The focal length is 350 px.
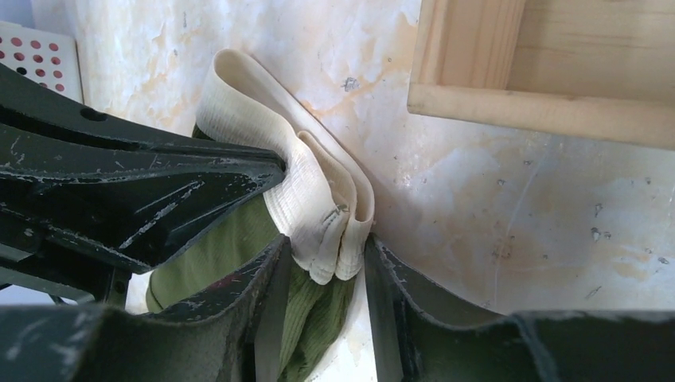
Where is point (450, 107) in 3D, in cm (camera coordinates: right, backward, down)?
(2.3, -6.9, -1.7)

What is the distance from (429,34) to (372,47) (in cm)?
7.2

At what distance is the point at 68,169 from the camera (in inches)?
4.75

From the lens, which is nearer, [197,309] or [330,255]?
[197,309]

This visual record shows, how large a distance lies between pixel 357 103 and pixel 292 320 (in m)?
0.10

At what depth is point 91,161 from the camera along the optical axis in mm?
127

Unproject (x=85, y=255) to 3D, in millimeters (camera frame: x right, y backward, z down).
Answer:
(-112, -152, 28)

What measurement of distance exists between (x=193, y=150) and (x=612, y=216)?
0.496ft

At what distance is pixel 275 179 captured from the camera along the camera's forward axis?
16.4cm

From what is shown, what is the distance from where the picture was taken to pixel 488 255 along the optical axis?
11.9 cm

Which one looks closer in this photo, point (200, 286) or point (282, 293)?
point (282, 293)

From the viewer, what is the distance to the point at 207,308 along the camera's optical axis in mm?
72

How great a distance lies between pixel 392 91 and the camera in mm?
134

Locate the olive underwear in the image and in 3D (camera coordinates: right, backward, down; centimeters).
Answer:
[214,255], at (-7.6, -21.3, 3.8)

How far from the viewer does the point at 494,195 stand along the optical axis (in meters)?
0.11

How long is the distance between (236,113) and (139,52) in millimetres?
183

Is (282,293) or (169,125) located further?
(169,125)

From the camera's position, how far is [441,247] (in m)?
0.13
